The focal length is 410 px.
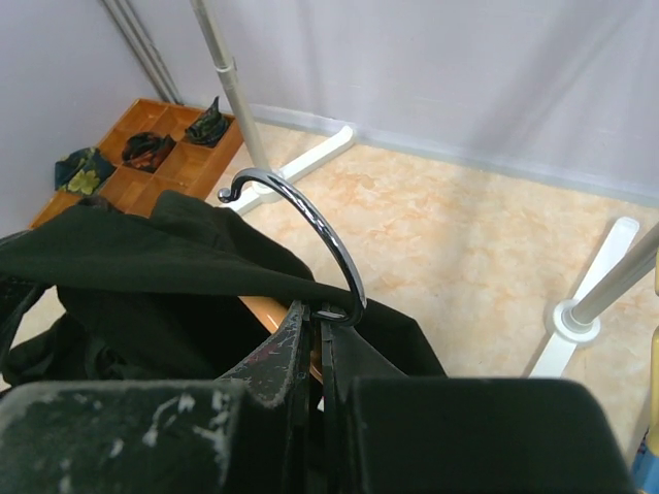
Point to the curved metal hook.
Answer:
[314,221]

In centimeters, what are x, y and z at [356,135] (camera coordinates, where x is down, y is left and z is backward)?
(-20.6, -5.0, -74.8)

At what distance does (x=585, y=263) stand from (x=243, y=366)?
61.5cm

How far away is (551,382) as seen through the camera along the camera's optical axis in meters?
0.04

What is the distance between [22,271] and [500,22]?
1.905 feet

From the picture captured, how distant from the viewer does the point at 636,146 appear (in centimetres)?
57.1

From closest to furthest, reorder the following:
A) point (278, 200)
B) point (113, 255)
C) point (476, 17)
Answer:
point (113, 255), point (476, 17), point (278, 200)

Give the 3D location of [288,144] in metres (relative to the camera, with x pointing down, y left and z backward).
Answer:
(-0.198, 0.080, -0.785)

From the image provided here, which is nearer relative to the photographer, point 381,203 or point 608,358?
point 608,358

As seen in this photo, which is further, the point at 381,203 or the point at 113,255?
the point at 381,203

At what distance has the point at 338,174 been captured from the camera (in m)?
0.72

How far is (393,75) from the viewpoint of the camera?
0.66 metres

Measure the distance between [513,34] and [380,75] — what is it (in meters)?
0.21

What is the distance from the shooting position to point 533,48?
0.53 m

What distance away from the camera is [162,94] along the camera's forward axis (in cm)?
89.9

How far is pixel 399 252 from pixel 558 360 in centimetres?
25.5

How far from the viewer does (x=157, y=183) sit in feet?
2.40

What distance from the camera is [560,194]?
2.071 ft
